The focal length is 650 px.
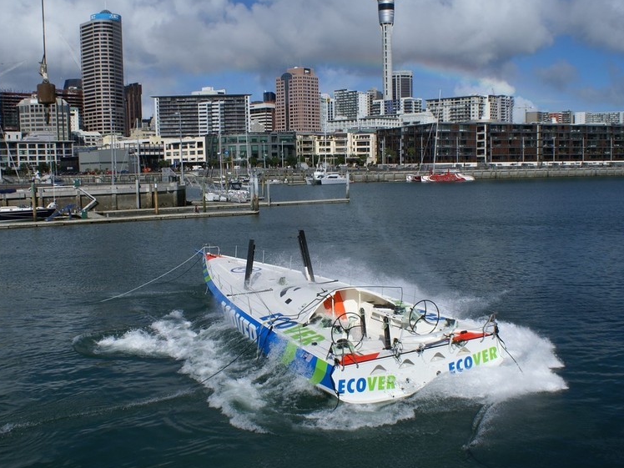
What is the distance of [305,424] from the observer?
13853 millimetres

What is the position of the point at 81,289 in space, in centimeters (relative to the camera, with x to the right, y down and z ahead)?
(-1033, 251, 2885)

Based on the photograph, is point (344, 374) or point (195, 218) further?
point (195, 218)

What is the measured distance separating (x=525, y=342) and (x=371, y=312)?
498 centimetres

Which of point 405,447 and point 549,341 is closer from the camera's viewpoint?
point 405,447

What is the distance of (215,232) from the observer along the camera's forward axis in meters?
51.7

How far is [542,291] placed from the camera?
2707cm

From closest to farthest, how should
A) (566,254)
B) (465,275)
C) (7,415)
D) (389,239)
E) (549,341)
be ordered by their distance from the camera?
(7,415)
(549,341)
(465,275)
(566,254)
(389,239)

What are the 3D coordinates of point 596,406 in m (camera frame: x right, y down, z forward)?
(6.50, 3.96, 15.00)

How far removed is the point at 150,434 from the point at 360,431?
4489 millimetres

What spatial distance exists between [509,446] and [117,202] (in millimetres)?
64279

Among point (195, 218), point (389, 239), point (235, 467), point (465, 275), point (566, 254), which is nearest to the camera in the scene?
point (235, 467)

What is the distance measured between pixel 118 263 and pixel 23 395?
2067cm

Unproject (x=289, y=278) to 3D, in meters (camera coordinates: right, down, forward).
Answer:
(-0.76, 1.51, 22.09)

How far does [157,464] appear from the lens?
12.5 m

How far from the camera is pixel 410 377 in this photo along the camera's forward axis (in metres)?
14.4

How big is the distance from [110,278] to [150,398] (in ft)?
56.0

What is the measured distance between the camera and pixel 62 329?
22.2 metres

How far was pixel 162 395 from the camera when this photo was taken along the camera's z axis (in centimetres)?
1595

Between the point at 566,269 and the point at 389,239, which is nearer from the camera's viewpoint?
the point at 566,269

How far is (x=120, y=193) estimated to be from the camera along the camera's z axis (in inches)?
2832

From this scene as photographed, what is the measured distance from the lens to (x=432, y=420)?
13873mm

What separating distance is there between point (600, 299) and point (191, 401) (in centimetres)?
1756
